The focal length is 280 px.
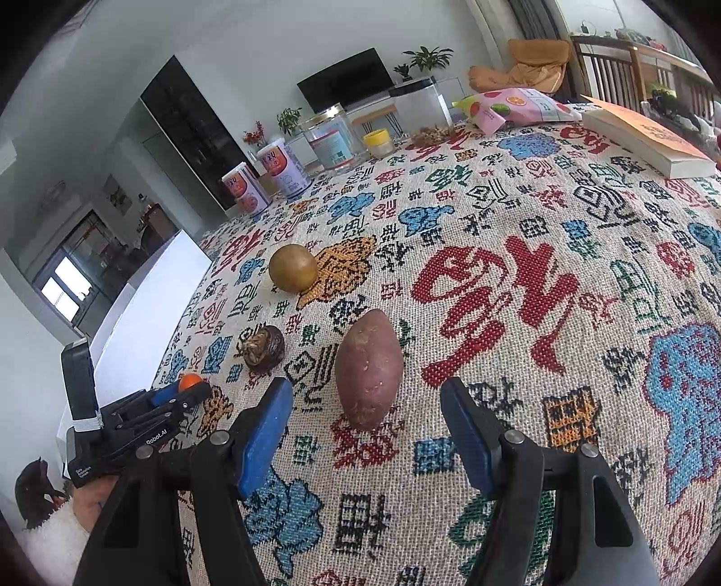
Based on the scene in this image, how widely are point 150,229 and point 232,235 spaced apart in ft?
13.668

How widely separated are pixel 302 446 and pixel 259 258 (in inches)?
11.98

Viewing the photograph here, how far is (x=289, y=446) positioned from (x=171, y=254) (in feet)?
1.441

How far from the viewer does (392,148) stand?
0.441 m

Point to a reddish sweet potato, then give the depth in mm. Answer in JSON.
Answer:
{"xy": [368, 368], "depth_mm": 144}

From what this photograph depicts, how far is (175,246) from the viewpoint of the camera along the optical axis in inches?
16.84

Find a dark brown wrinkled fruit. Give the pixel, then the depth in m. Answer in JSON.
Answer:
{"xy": [264, 350], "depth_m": 0.214}

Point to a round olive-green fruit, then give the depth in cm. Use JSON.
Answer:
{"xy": [293, 268], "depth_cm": 25.3}

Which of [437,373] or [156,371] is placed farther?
[156,371]

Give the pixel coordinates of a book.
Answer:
[649, 140]

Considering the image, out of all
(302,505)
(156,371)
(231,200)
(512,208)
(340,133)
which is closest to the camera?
(302,505)

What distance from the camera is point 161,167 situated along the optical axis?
10.660ft

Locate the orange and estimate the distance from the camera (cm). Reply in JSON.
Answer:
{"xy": [190, 381], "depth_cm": 24.2}

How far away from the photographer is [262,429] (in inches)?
3.23

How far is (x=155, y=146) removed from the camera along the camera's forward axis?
117.51 inches

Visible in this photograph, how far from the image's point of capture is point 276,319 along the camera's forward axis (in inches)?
10.68

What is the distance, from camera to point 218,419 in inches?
8.57

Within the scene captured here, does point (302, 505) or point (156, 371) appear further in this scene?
point (156, 371)

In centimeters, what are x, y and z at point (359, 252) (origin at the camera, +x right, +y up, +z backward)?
(-0.5, 5.9, -27.9)

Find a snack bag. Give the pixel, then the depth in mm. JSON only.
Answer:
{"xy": [518, 108], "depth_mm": 293}

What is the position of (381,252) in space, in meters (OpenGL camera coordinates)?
(0.016, 0.052, -0.248)

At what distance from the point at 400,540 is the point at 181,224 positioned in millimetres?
4885

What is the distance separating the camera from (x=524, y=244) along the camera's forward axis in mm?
188
